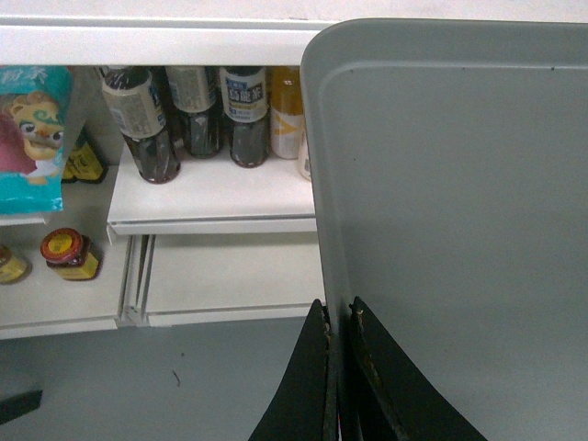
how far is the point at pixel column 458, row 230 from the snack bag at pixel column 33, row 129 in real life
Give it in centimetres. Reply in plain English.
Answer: Around 58.5 centimetres, point to point.
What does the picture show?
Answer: It shows white shelves holding bottles, small jars and a blue bag, partly hidden by a large grey panel, with a black gripper in front.
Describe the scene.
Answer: Several dark bottles with pale labels stand on a white shelf, with a blue bag showing a cartoon animal to the left and small jars lower down. A large plain grey panel fills the right side. Black gripper fingers reach in from the bottom edge.
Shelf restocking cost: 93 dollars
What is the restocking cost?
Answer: 93 dollars
